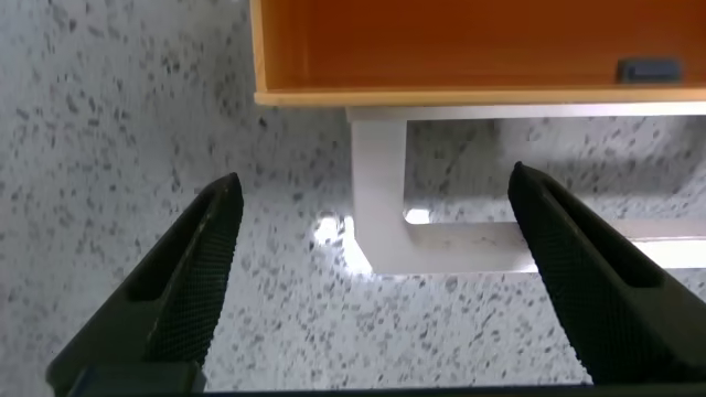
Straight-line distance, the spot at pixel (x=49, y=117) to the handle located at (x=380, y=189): 125 mm.
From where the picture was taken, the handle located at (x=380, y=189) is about 112 mm away.
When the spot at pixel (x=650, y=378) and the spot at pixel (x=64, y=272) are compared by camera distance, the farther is the spot at pixel (x=64, y=272).
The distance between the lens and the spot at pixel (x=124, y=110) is 131 mm.
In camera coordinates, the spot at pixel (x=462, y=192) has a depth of 145 mm.
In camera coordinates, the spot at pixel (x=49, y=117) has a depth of 131 mm.
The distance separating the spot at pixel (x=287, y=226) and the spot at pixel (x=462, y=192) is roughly 73 mm.
